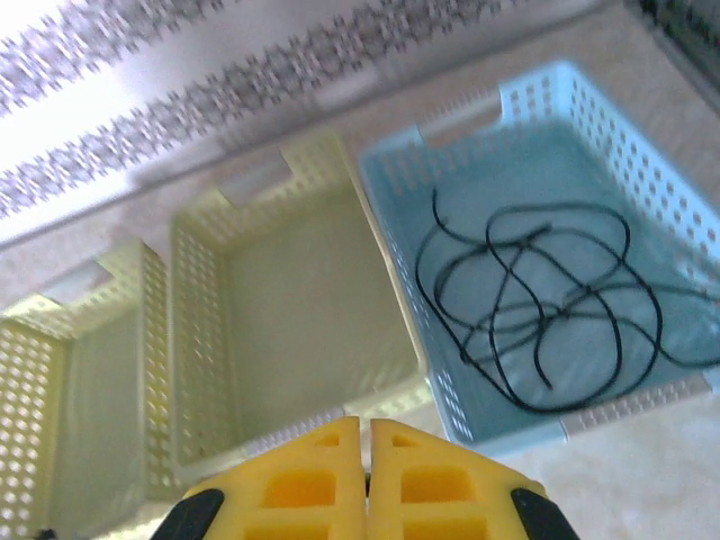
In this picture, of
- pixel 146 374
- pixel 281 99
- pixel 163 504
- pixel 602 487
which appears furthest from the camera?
pixel 281 99

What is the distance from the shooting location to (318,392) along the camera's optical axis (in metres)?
0.405

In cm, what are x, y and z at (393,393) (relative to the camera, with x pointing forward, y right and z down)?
(29.4, 2.2, 7.9)

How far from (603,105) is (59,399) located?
644mm

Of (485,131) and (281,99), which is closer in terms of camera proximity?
(485,131)

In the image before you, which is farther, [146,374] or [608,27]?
[608,27]

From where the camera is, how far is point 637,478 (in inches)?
11.57

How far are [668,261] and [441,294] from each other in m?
0.182

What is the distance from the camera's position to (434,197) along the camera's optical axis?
1.515 ft

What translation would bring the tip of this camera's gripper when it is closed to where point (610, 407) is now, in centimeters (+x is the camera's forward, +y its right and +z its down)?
(15.2, 13.9, 3.9)

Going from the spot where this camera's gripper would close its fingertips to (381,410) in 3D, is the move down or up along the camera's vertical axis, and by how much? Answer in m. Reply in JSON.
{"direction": "down", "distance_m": 0.061}

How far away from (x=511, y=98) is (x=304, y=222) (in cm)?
25.3

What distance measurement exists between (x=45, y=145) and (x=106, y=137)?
87 mm

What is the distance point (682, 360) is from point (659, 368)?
0.64 inches

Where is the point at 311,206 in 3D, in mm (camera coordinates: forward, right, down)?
(518, -57, -80)

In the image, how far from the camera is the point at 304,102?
1.989ft

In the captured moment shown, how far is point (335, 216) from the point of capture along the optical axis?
1.645 ft

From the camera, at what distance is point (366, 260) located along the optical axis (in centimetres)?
45.7

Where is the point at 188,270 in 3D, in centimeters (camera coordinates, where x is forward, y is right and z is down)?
(46.3, -18.0, -0.4)

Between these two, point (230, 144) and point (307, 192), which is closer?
point (307, 192)

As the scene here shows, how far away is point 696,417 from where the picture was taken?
0.977 feet

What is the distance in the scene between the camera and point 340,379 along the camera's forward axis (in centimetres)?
40.3

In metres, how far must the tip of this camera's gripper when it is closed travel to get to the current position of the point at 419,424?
0.286

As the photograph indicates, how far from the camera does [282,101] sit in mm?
602

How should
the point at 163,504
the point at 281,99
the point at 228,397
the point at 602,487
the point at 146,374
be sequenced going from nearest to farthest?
the point at 602,487 < the point at 163,504 < the point at 146,374 < the point at 228,397 < the point at 281,99

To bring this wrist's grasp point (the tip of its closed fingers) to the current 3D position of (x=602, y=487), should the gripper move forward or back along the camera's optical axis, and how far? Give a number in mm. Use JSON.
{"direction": "forward", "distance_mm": 205}

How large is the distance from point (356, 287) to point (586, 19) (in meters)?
0.425
